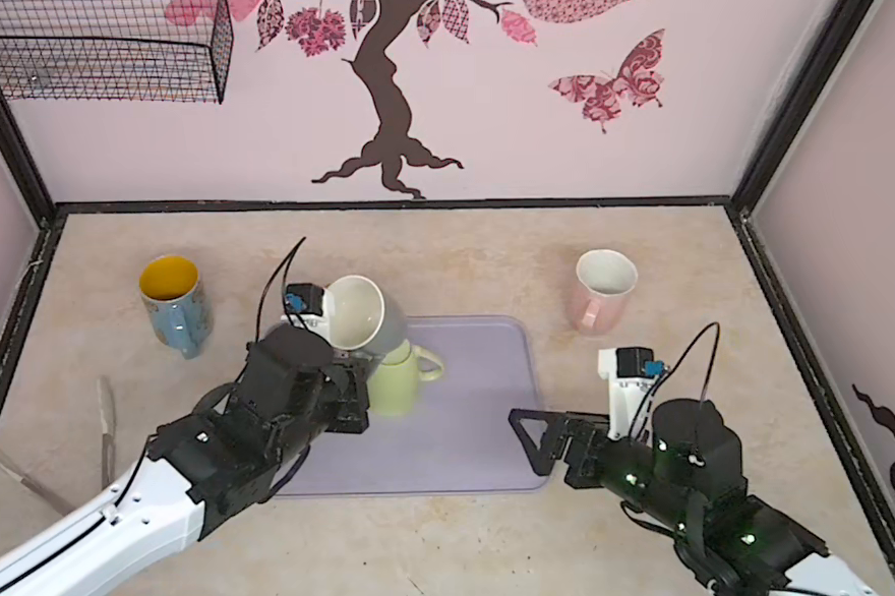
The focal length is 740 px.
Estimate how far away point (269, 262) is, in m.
1.17
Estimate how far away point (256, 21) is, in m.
1.03
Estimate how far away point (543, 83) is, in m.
1.12
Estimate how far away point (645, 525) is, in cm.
70.2
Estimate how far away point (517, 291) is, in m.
1.13
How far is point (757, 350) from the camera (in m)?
1.07
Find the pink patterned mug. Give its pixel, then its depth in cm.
(597, 298), 98.7 cm
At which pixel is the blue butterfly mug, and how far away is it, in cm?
(177, 307), 98.4 cm
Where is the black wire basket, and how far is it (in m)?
(79, 21), 0.964 m
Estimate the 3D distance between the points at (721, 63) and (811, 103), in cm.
14.2
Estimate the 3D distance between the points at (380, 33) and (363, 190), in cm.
29.3
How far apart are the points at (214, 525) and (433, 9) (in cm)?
75.1
